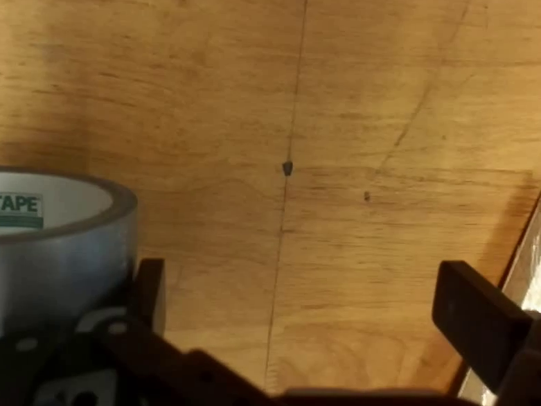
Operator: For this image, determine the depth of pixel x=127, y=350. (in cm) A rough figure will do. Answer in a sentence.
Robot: I'd estimate 10 centimeters.
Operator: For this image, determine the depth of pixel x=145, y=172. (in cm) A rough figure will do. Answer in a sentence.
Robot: I'd estimate 20 centimeters.
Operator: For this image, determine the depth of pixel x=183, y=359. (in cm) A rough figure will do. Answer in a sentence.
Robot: I'd estimate 9 centimeters.
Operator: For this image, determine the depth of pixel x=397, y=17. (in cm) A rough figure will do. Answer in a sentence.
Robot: I'd estimate 22 centimeters.
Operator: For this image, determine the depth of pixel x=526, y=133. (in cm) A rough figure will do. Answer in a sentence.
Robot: I'd estimate 26 centimeters.
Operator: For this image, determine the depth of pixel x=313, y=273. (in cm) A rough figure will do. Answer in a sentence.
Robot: I'd estimate 24 centimeters.
